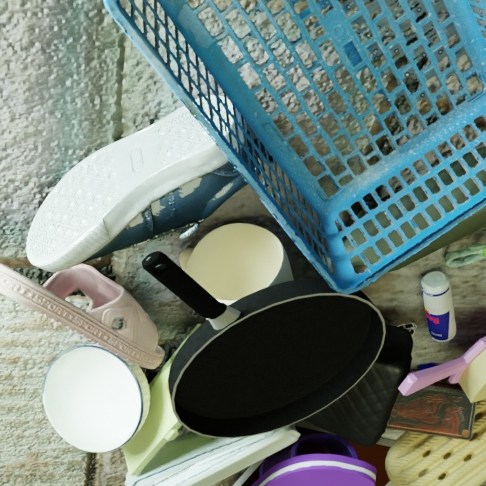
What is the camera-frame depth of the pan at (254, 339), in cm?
85.7
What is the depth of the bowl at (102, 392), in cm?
100.4
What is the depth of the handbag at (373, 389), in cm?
107.8
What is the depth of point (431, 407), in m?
1.141
